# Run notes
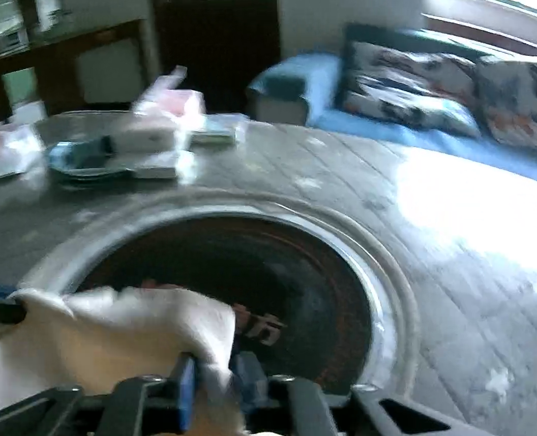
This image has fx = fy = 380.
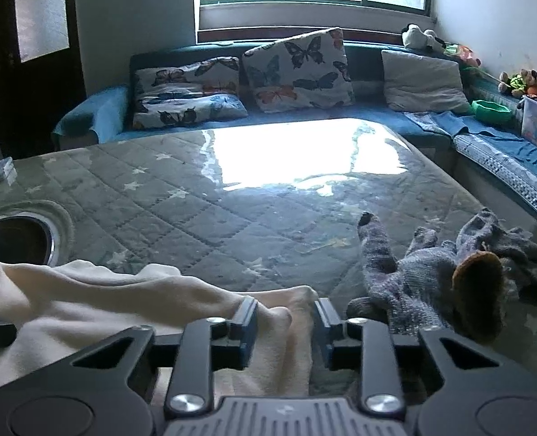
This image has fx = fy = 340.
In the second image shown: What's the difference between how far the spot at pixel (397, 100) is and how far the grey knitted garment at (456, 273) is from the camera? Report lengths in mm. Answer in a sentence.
Measured from the camera, the spot at pixel (397, 100) sits behind the grey knitted garment at (456, 273) by 1672 mm.

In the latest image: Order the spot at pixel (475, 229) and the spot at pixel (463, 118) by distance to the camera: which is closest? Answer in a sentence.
Comparing the spot at pixel (475, 229) with the spot at pixel (463, 118), the nearer to the camera is the spot at pixel (475, 229).

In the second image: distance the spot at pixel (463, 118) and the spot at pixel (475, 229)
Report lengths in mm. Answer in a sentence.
The straight-line distance between the spot at pixel (463, 118) and the spot at pixel (475, 229) is 1802 mm.

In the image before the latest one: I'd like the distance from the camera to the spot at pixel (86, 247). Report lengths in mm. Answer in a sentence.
The range from the camera to the spot at pixel (86, 247) is 312 mm.

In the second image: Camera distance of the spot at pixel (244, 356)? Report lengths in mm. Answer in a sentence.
In camera coordinates, the spot at pixel (244, 356) has a depth of 92 mm.

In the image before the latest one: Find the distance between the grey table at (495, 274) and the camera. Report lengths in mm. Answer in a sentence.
The image puts the grey table at (495, 274) at a depth of 275 mm.

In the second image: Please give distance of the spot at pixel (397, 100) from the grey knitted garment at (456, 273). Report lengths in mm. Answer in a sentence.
The grey knitted garment at (456, 273) lies at a distance from the spot at pixel (397, 100) of about 1953 mm.

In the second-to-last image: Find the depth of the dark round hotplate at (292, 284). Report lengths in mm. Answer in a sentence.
The range from the camera to the dark round hotplate at (292, 284) is 276 mm.

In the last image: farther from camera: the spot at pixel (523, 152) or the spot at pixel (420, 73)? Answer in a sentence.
Comparing the spot at pixel (523, 152) with the spot at pixel (420, 73), the object at greater depth is the spot at pixel (420, 73).

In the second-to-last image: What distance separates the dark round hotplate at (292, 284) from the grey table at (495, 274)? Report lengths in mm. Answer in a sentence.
Between the dark round hotplate at (292, 284) and the grey table at (495, 274), the distance is 176 mm.

